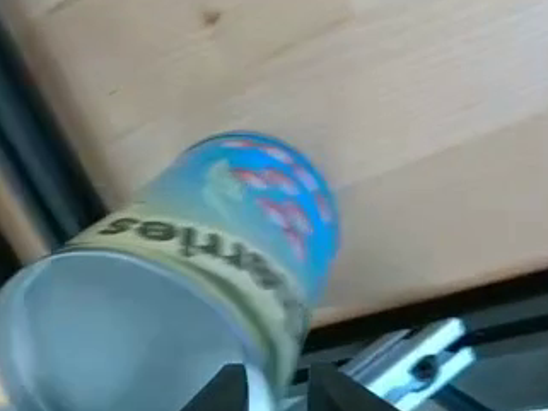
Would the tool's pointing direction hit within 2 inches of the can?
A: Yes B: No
A
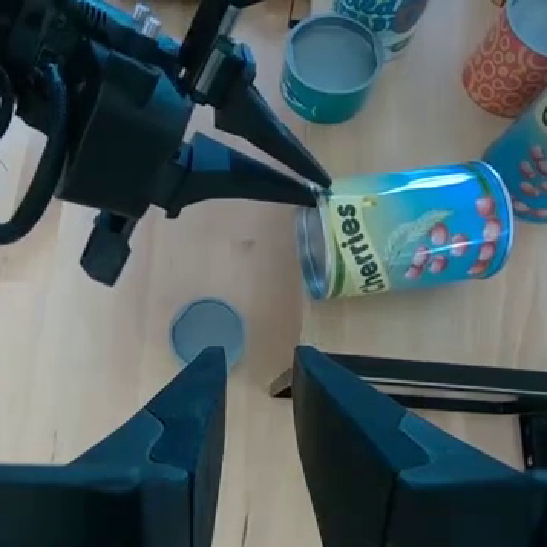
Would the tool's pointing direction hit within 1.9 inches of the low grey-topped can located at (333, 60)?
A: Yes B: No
B
